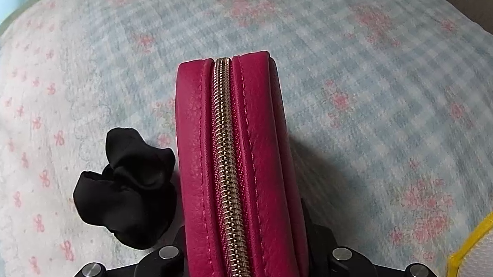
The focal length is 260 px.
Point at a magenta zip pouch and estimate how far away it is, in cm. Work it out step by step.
Position in the image: (241, 185)
Endpoints: (181, 200), (296, 184)
Size in the image = sqrt((296 - 181)^2 + (200 - 184)^2) = 116 px
True size ≈ 3.5 cm
Distance from the camera = focal length * true size / size in the image = 260 * 3.5 / 116 = 7.8 cm
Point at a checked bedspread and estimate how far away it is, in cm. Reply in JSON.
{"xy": [383, 58], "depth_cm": 18.0}
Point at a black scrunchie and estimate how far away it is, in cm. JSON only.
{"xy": [129, 193], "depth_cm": 11.2}
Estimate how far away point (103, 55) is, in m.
0.204
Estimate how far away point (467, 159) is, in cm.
14.2
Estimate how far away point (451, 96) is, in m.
0.162
